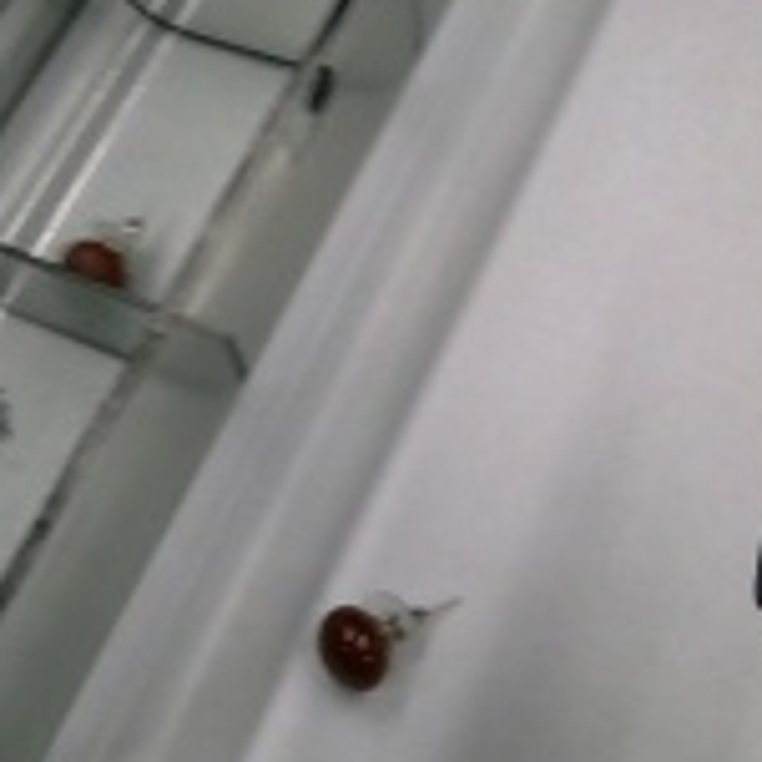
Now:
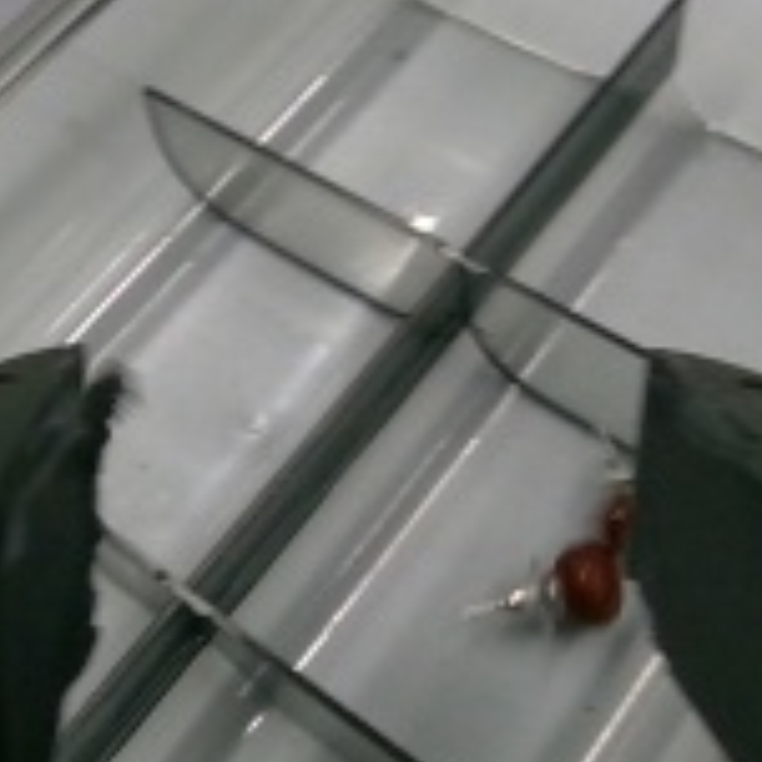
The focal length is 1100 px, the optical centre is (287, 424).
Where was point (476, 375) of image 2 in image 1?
[126, 26]
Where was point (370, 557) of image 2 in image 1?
[65, 188]
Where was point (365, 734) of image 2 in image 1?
[29, 268]
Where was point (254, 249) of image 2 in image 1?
out of view
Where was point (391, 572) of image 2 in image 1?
[83, 196]
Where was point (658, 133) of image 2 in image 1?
out of view
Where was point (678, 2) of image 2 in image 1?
out of view
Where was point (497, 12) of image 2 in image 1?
out of view
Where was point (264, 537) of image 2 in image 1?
out of view
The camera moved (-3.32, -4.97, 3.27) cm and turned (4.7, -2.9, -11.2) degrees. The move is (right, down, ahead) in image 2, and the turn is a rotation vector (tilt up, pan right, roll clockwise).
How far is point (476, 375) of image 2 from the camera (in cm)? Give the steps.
Match in image 1: (126, 26)
Lens distortion: small
Corrected for the turn = (126, 26) rotated by (-4.7, 2.9, 11.2) degrees = (255, 109)
Disparity in y = 109 − 375 = -266 px
Pixels from centre = 109 − 424 = -315 px
Depth = (focal length × move down − pixels from centre × move ahead) / disparity = (1100 × (-4.97) − (-315) × 3.27) / (-266) = (-5467 − (-1030.05)) / (-266) = -4436.95 / (-266) = 16.7 cm
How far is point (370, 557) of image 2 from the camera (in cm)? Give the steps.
Match in image 1: (65, 188)
Lens distortion: small
Corrected for the turn = (65, 188) rotated by (-4.7, 2.9, 11.2) degrees = (165, 250)
Disparity in y = 250 − 557 = -307 px
Pixels from centre = 250 − 424 = -174 px
Depth = (focal length × move down − pixels from centre × move ahead) / disparity = (1100 × (-4.97) − (-174) × 3.27) / (-307) = (-5467 − (-568.98)) / (-307) = -4898.02 / (-307) = 16.0 cm
